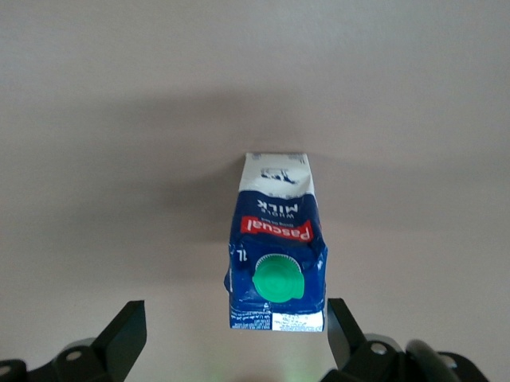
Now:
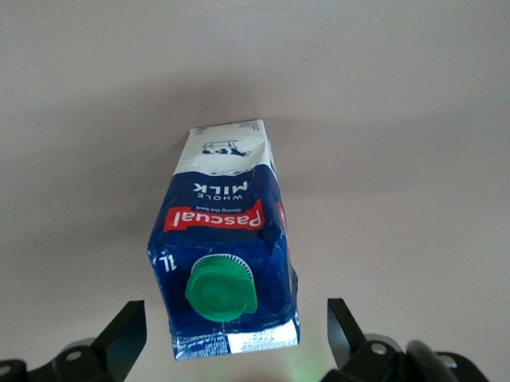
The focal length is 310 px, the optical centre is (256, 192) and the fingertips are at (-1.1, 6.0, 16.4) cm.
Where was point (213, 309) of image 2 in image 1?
[270, 292]
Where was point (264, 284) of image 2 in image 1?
[308, 280]
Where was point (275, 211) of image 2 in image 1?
[319, 230]
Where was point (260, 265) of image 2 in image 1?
[308, 267]
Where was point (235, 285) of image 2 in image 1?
[290, 277]
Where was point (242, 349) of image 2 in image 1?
[281, 328]
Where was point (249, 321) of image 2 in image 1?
[291, 306]
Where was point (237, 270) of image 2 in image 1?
[292, 267]
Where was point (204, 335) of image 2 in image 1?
[256, 311]
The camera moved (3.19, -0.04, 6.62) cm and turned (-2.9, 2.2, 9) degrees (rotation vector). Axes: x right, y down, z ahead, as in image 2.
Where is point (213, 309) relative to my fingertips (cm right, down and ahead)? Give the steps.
Same point in image 1: (270, 292)
Lens distortion: small
Corrected for the turn = (270, 292) rotated by (2.9, -2.2, -9) degrees = (272, 272)
Disparity in x = 272 − 213 = 59 px
Pixels from centre = 272 − 256 = 16 px
Depth = (focal length × move right − pixels from centre × move ahead) ÷ disparity = (310 × 3.19 − 16 × 6.62) ÷ 59 = (988.9 − 105.92) ÷ 59 = 882.98 ÷ 59 = 15.0 cm
Right of the camera = (x − centre x) × depth ÷ focal length = (213 − 256) × 15.0 ÷ 310 = -2.1 cm
Down from the camera = (y − centre y) × depth ÷ focal length = (309 − 192) × 15.0 ÷ 310 = 5.7 cm
From the fingertips = (right, down, depth) − fingertips = (-2.1, 5.7, 15.0) − (-1.1, 6.0, 16.4) = (-1.0, -0.3, -1.4) cm
Would the fingertips close on that exact spot? yes
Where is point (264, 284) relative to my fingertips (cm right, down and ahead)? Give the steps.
Same point in image 1: (308, 280)
Lens distortion: small
Corrected for the turn = (308, 280) rotated by (2.9, -2.2, -9) degrees = (307, 255)
Disparity in x = 307 − 264 = 43 px
Pixels from centre = 307 − 256 = 51 px
Depth = (focal length × move right − pixels from centre × move ahead) ÷ disparity = (310 × 3.19 − 51 × 6.62) ÷ 43 = (988.9 − 337.62) ÷ 43 = 651.28 ÷ 43 = 15.1 cm
Right of the camera = (x − centre x) × depth ÷ focal length = (264 − 256) × 15.1 ÷ 310 = 0.4 cm
Down from the camera = (y − centre y) × depth ÷ focal length = (284 − 192) × 15.1 ÷ 310 = 4.5 cm
From the fingertips = (right, down, depth) − fingertips = (0.4, 4.5, 15.1) − (-1.1, 6.0, 16.4) = (1.5, -1.5, -1.3) cm
Would the fingertips close on that exact spot? maybe
